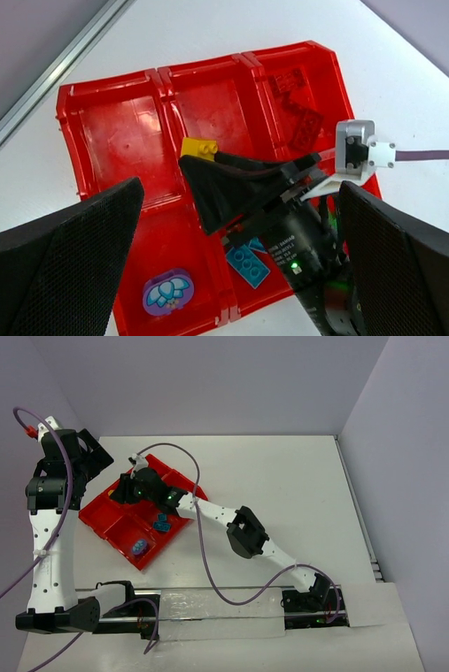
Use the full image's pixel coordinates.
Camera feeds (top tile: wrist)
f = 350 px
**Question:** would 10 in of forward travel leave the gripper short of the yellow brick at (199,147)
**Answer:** no

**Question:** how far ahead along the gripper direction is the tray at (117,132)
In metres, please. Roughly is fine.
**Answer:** 0.22

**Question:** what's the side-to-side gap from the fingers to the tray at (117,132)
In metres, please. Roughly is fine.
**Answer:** left by 0.18

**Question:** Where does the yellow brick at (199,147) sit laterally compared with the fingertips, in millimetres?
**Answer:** left by 49

